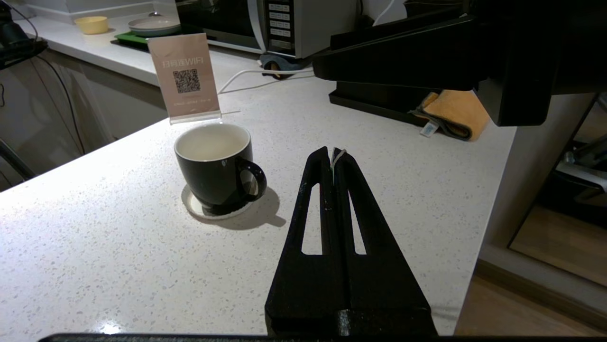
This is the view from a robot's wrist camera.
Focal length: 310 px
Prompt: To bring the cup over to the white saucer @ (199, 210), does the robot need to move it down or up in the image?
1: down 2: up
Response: 1

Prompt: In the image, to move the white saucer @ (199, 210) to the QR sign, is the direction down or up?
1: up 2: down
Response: 1

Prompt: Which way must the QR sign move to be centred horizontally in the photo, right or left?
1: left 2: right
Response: 2

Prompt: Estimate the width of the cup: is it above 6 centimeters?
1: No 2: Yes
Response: 2

